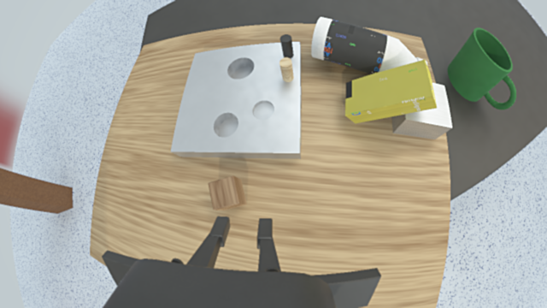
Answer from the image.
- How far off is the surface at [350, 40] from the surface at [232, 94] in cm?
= 15
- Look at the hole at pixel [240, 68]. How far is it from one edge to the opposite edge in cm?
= 3
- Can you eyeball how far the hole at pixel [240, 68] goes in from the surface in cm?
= 2
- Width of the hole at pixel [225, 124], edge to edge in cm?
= 3
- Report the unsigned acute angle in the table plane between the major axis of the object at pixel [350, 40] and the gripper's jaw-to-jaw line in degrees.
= 22
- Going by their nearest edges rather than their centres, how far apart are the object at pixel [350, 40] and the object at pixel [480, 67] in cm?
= 7
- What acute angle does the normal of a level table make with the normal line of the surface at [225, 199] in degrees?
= 0
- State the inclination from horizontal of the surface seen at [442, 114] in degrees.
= 0
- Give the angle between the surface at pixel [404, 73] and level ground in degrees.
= 40
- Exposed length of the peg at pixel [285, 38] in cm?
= 3
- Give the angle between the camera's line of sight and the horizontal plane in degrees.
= 72
